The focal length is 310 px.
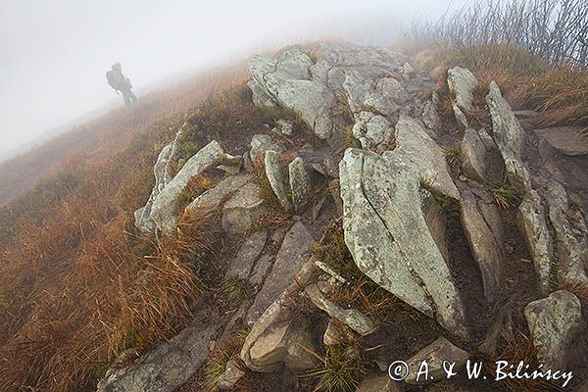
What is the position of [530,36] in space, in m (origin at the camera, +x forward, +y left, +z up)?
(12.05, -9.25, 6.23)

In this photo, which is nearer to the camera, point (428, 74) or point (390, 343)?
point (390, 343)

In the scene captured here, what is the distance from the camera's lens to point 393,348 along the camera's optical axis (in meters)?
3.73

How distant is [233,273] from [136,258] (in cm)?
257

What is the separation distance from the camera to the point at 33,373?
5168 millimetres

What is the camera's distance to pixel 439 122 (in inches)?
275

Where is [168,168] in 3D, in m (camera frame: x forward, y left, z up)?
(8.00, 3.27, 0.73)

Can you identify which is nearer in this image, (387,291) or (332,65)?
(387,291)

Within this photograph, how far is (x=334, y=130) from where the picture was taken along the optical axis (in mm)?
7734

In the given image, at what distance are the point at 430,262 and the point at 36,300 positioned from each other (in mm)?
8463

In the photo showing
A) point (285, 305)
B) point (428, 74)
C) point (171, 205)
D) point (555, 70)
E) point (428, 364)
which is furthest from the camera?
point (428, 74)

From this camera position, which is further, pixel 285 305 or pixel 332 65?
pixel 332 65

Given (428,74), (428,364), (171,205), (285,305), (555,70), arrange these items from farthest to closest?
(428,74), (555,70), (171,205), (285,305), (428,364)

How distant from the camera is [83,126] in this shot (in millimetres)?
23438

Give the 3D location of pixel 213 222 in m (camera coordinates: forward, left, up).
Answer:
(6.09, 1.60, -0.53)

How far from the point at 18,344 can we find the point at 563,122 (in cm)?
1130

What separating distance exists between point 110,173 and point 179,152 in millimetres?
5699

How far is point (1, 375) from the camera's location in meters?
5.20

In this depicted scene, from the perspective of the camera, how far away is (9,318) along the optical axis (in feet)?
22.6

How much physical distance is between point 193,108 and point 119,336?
9.43 metres

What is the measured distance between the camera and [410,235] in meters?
4.16

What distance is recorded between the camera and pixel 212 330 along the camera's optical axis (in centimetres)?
486

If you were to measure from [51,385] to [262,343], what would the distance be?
363 cm
